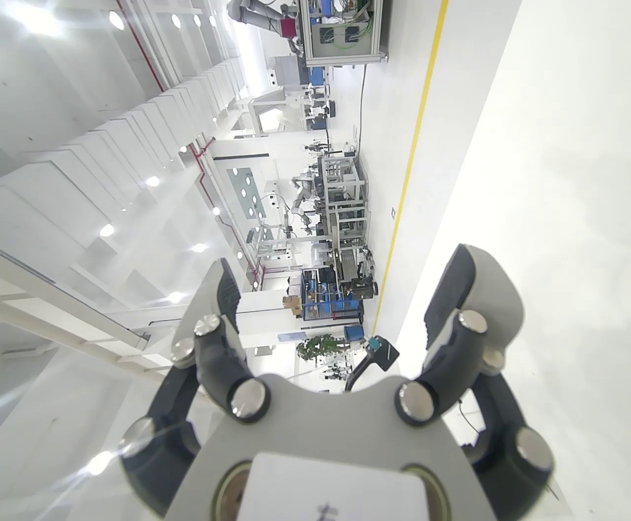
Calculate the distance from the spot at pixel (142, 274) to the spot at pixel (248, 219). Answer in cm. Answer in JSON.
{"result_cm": 379}
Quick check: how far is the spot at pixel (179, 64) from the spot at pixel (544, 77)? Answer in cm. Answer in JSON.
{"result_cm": 791}
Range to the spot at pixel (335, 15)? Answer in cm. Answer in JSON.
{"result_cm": 236}
